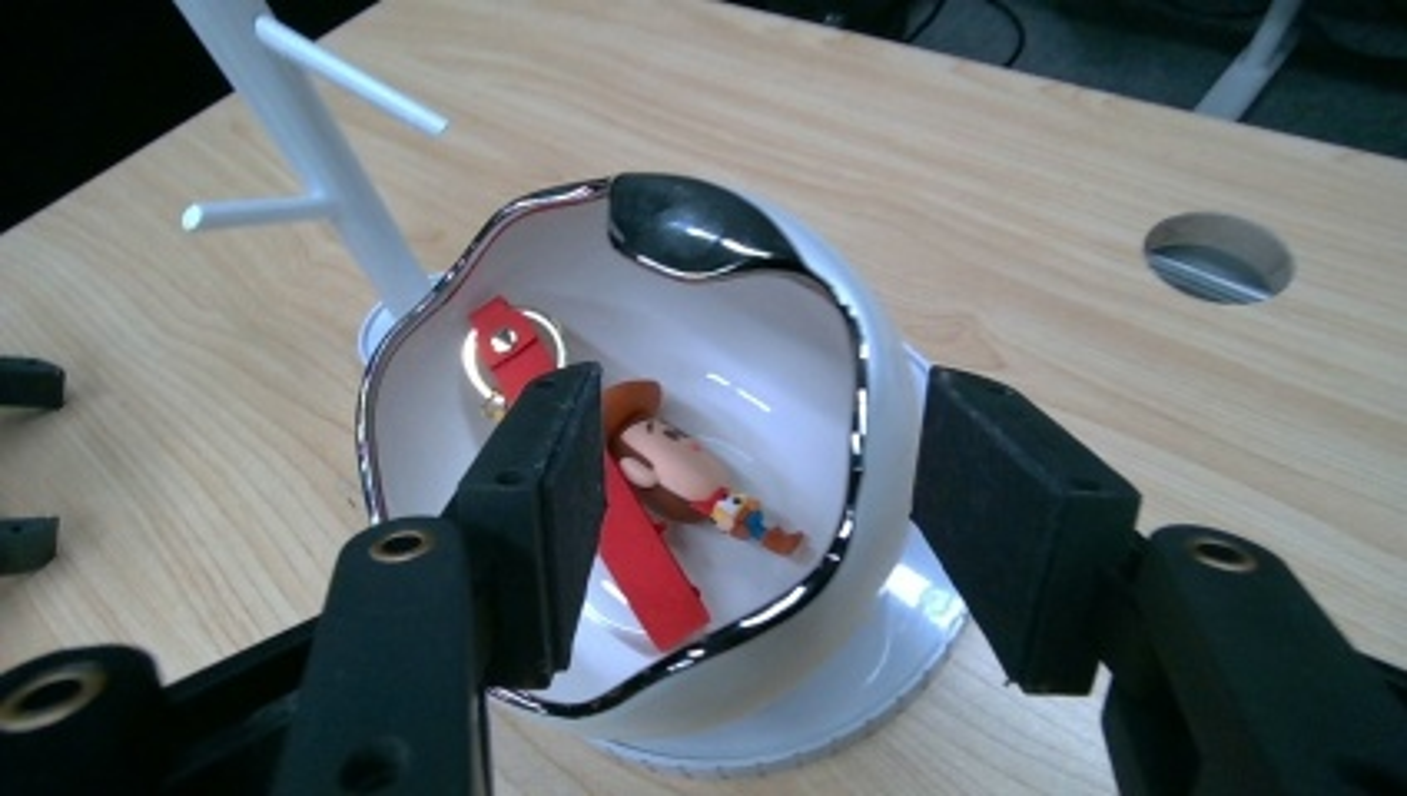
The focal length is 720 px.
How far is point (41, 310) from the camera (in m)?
0.37
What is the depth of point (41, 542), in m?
0.26
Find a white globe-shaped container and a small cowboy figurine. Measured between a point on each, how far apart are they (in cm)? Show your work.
White globe-shaped container: at (638, 240), depth ≈ 15.0 cm
Small cowboy figurine: at (675, 472), depth ≈ 20.0 cm
Offset in the image plane ≈ 5.4 cm
Depth offset = 20.0 - 15.0 = 5.0 cm
Straight-line distance = √(offset in the image plane² + depth offset²) = √(5.4² + 5.0²) = 7.4 cm
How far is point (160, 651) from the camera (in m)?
0.24
